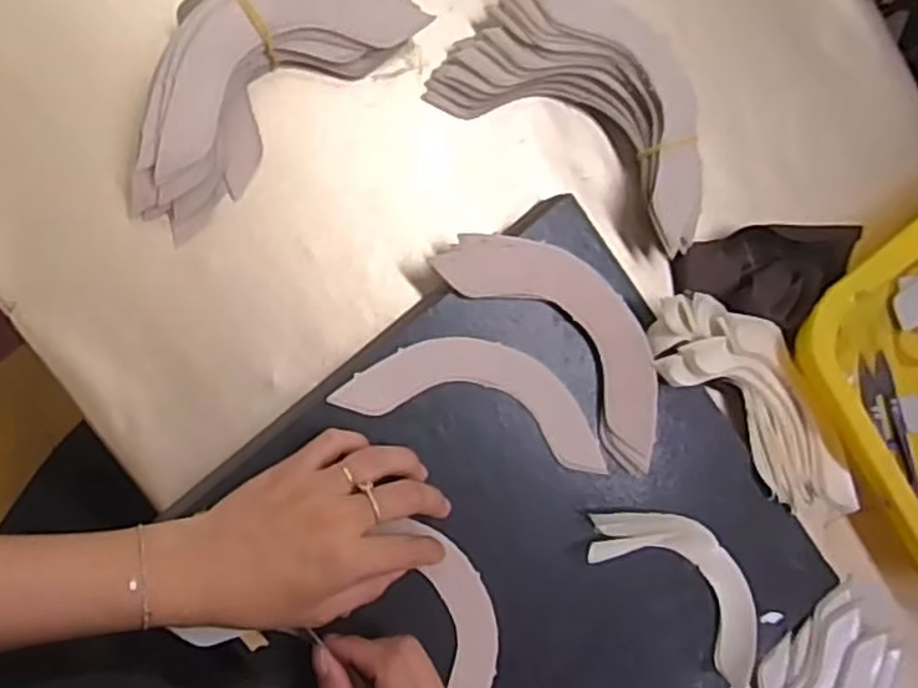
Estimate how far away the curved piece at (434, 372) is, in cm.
43.9
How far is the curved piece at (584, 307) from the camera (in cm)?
44.2
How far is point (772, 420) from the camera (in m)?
0.450
